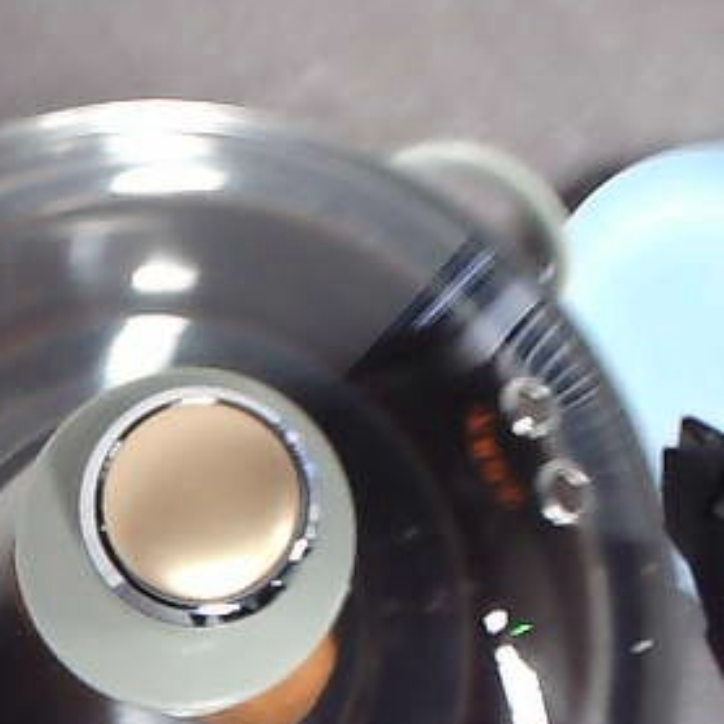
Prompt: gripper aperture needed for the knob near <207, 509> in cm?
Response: roughly 3.9 cm

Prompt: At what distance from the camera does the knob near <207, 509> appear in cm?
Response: roughly 22.9 cm

